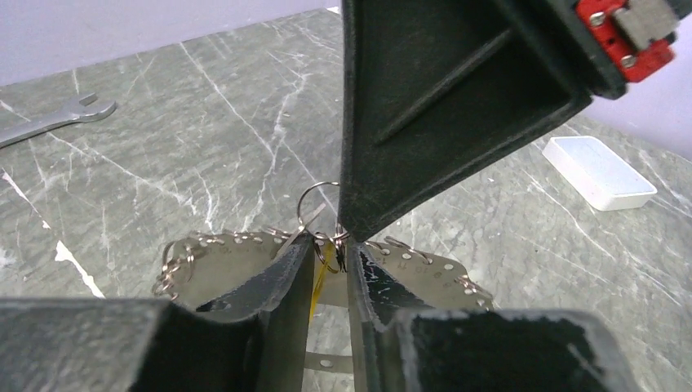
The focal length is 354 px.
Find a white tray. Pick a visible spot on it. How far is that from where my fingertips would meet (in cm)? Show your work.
Where the fingertips would meet: at (330, 240), depth ≈ 14.9 cm
White tray: at (600, 172), depth ≈ 38.5 cm
Forward = object depth - fingertip depth = 38.5 - 14.9 = 23.6 cm
Right of the fingertips ≈ 28.7 cm
Down from the fingertips ≈ -4.7 cm
Straight-line distance = sqrt(forward^2 + right^2 + down^2) = sqrt(23.6^2 + 28.7^2 + (-4.7)^2) = 37.5 cm
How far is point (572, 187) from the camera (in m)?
0.40
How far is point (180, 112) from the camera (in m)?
0.41
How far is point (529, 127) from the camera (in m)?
0.09
